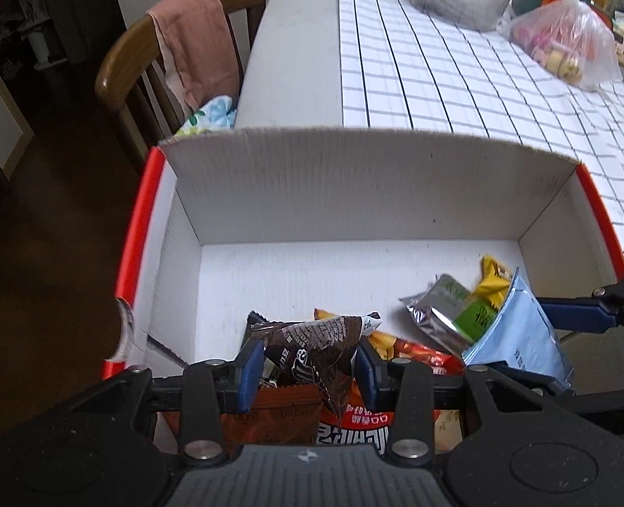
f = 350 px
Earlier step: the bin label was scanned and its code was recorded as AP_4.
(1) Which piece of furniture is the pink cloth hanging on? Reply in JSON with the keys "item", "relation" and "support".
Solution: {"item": "pink cloth", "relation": "on", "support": "chair"}
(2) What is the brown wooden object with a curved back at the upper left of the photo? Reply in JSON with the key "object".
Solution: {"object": "chair"}
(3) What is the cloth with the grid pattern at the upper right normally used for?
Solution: It is normally used to cover and protect a table.
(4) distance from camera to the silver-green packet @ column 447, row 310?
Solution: 8.4 inches
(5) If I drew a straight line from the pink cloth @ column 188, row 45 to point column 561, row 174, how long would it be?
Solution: 24.1 inches
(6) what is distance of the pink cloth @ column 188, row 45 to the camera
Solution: 20.9 inches
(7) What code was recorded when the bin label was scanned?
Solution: The recorded code was AP_4.
